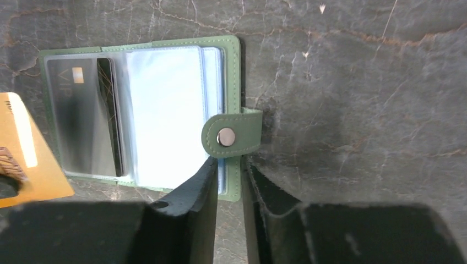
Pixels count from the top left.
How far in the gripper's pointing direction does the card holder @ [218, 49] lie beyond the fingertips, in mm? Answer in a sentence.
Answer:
The forward distance from the fingertips along the gripper's pointing direction to the card holder @ [218, 49] is 45 mm.
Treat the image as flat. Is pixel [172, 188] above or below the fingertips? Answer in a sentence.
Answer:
Pixel [172, 188] appears below the fingertips in the image.
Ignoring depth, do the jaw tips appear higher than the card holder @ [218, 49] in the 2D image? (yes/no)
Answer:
No.
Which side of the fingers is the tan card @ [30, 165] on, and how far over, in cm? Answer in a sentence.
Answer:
With respect to the gripper tips, the lateral displacement of the tan card @ [30, 165] is 13.1 cm to the left.
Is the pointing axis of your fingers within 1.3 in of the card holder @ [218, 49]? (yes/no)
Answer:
no
